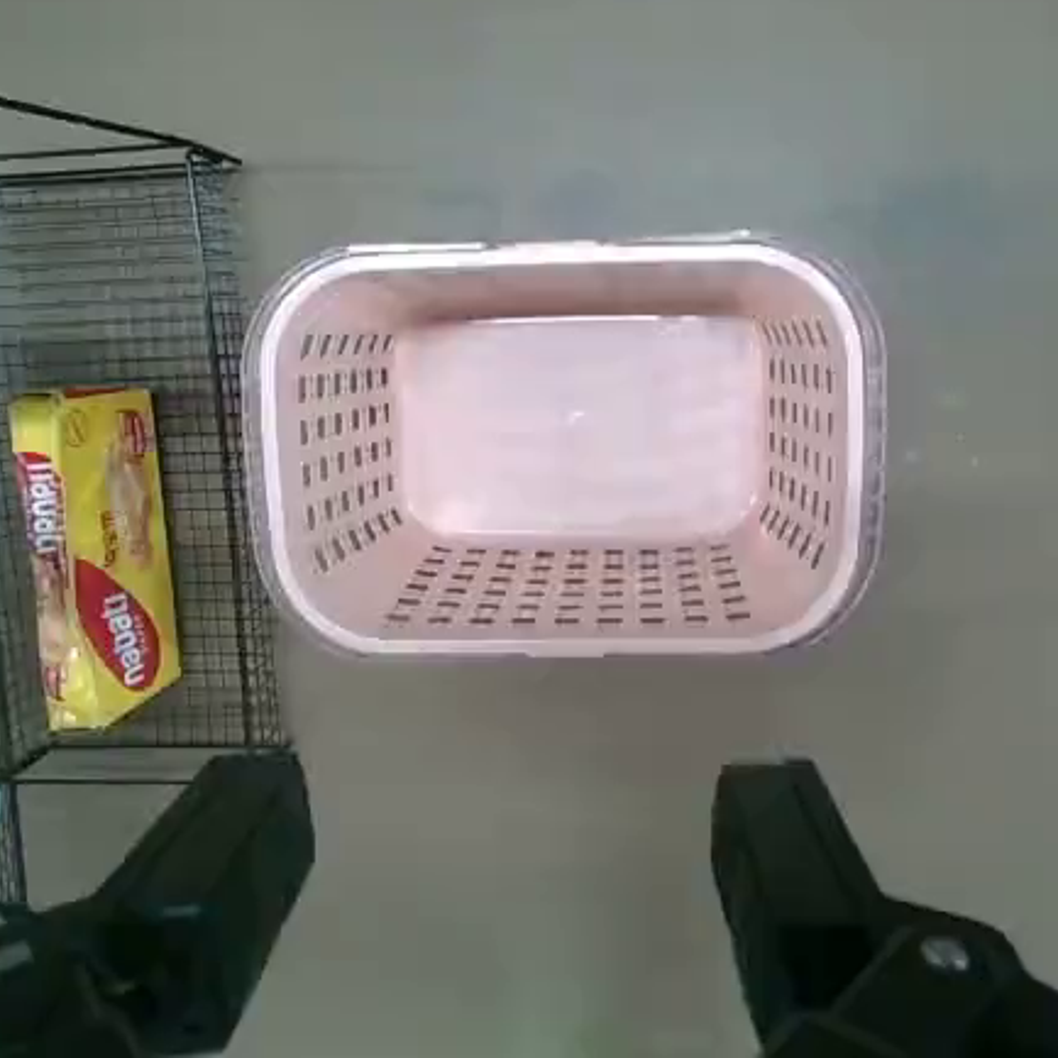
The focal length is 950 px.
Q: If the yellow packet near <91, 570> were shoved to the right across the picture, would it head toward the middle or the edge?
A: the middle
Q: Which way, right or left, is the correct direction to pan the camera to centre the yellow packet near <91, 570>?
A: left
